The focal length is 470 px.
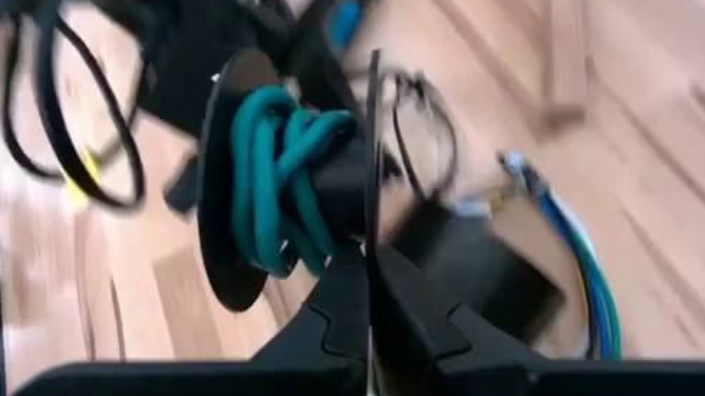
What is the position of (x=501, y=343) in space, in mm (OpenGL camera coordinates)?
(20, -19, -64)

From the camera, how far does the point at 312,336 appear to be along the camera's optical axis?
0.064 m

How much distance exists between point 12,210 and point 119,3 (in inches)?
16.18

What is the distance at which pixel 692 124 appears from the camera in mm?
322

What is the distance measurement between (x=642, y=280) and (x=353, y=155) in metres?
0.262

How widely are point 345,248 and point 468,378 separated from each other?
52mm

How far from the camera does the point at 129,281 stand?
0.415 meters

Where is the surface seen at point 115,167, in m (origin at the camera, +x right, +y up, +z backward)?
(-0.248, 0.032, -0.469)

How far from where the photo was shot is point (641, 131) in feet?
1.084

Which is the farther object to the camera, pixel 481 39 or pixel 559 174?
pixel 481 39

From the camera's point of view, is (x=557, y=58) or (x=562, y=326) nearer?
(x=562, y=326)

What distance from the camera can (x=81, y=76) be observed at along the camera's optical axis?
1.765 feet

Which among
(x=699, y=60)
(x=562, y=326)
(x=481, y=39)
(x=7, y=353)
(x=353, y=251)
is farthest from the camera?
(x=7, y=353)

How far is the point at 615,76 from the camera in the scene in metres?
0.348

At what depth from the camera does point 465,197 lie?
351 millimetres

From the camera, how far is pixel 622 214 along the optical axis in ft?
1.037

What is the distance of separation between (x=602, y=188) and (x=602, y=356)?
11.0 centimetres

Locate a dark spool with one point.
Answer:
(226, 194)

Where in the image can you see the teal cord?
(277, 171)
